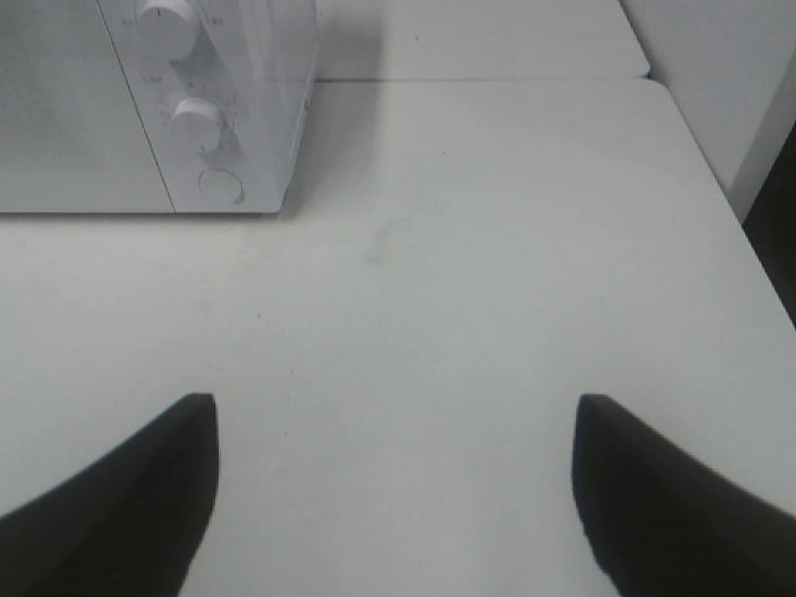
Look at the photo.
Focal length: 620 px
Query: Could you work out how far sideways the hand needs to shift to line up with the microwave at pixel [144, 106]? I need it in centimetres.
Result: Left 18.0 centimetres
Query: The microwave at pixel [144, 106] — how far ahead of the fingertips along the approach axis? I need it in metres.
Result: 0.381 metres
